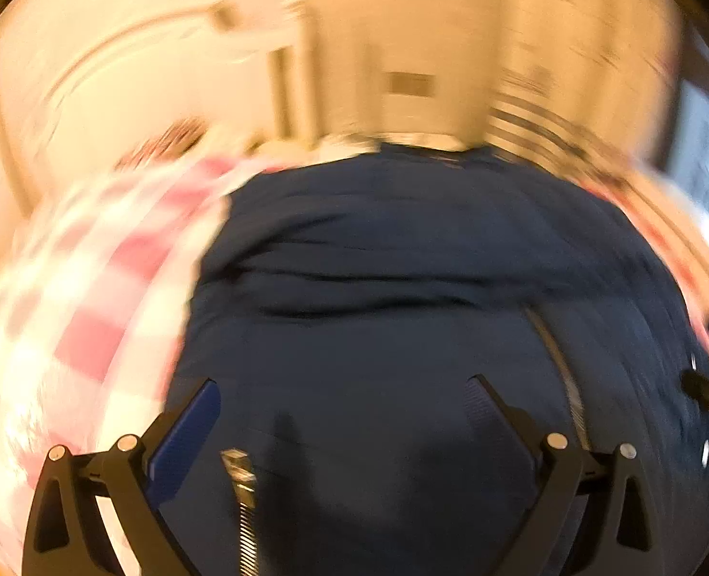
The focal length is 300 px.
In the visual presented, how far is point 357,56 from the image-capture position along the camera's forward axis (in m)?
0.818

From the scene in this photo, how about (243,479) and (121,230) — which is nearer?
(243,479)

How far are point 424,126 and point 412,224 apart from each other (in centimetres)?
103.0

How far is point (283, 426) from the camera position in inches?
5.43

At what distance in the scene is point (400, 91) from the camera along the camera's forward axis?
919 mm

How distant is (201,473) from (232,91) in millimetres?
1142

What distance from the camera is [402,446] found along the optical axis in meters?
0.127

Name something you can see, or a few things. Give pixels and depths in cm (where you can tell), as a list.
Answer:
- red-and-white checked cloth (79, 317)
- zip (558, 366): 15.1 cm

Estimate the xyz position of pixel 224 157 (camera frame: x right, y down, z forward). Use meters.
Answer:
(-0.208, -0.215, 0.415)

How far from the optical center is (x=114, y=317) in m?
0.195

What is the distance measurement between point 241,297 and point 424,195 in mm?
165

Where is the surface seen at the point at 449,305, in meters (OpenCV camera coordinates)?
(0.063, 0.011, 0.191)

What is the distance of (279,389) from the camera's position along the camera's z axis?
153 millimetres

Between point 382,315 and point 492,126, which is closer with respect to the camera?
point 382,315

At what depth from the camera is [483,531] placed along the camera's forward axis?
0.091 meters

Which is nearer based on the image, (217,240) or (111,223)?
(217,240)

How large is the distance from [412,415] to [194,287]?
17.9cm

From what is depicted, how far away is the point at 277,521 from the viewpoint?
0.102 m
